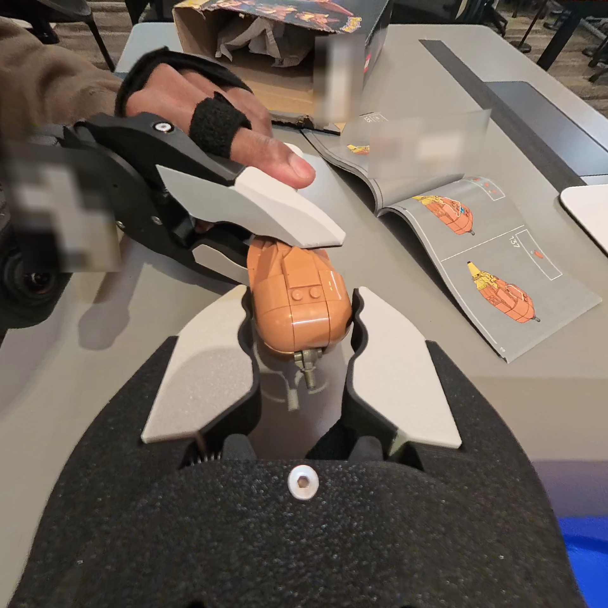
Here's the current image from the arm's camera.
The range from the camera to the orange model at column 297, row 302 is 11.2cm.
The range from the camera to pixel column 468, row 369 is 20.1cm.
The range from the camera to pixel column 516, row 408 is 18.9cm.
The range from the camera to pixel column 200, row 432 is 6.2cm.
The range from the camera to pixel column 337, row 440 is 17.3cm.
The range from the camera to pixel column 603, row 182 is 32.4cm.
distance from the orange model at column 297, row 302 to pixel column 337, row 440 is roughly 11.4cm
